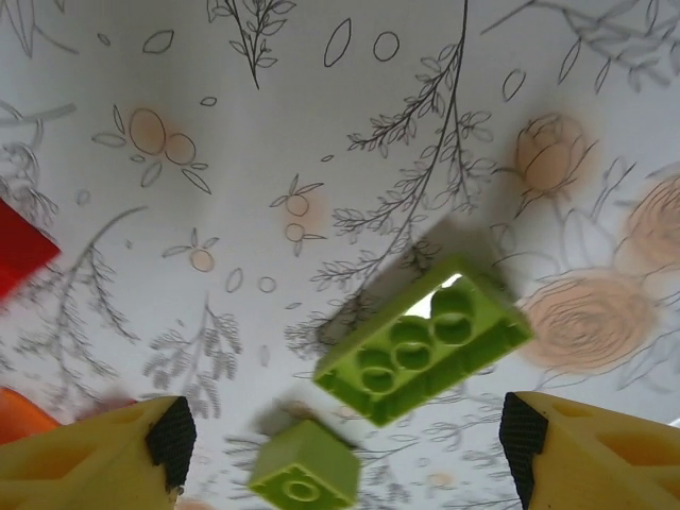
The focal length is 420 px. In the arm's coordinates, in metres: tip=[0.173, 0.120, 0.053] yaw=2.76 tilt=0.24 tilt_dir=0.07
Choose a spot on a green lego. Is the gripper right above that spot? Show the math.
Green lego: at (454, 323)
Going straight down, the gripper lands at: (376, 294)
Offset right in the image ≈ 0.025 m
Offset up in the image ≈ -0.002 m
Image right, in the arm's axes = (cos(yaw), sin(yaw)) = (cos(2.76), sin(2.76)) = (-0.928, 0.372)
Image up, in the arm's axes = (-sin(yaw), cos(yaw)) = (-0.372, -0.928)
Move = offset right · image right + offset up · image up = 0.025 · (-0.928, 0.372) + (-0.002) · (-0.372, -0.928) = (-0.022, 0.011) m
Goal = tip + move = (0.173, 0.120) + (-0.022, 0.011) = (0.151, 0.131) m
Distance to move = √((-0.022)² + 0.011²) = 0.025 m
Lined up (within 0.02 m)? 0.025 ≥ 0.02, so no
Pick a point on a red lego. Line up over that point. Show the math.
Red lego: at (27, 250)
Going straight down, the gripper lands at: (376, 294)
Offset right in the image ≈ -0.113 m
Offset up in the image ≈ 0.012 m
Image right, in the arm's axes = (cos(yaw), sin(yaw)) = (cos(2.76), sin(2.76)) = (-0.928, 0.372)
Image up, in the arm's axes = (-sin(yaw), cos(yaw)) = (-0.372, -0.928)
Move = offset right · image right + offset up · image up = -0.113 · (-0.928, 0.372) + 0.012 · (-0.372, -0.928) = (0.100, -0.053) m
Goal = tip + move = (0.173, 0.120) + (0.100, -0.053) = (0.273, 0.067) m
Distance to move = √(0.100² + (-0.053)²) = 0.113 m
Already lined up (within 0.02 m)? 0.113 ≥ 0.02, so no
